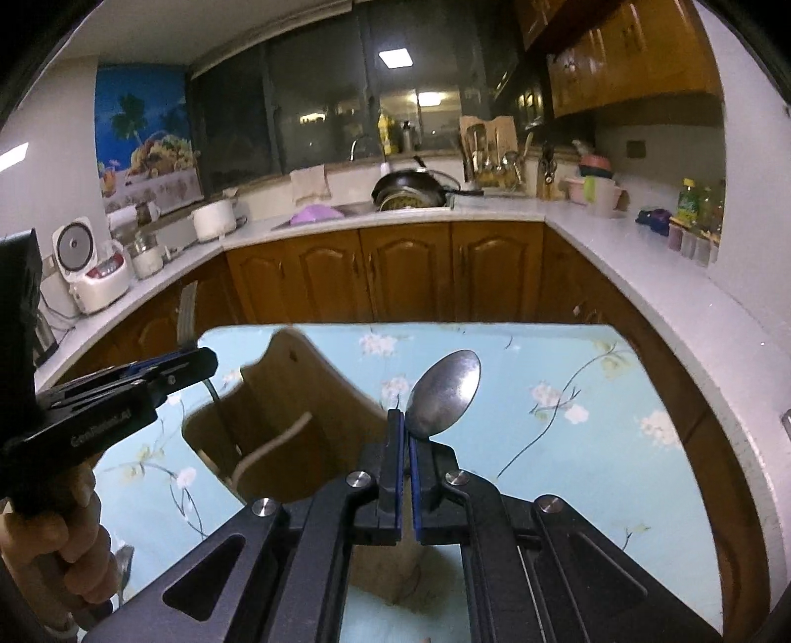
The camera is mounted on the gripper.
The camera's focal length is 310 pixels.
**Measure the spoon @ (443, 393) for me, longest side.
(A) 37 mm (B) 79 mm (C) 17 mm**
(A)

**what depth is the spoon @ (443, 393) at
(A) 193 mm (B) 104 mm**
(B)

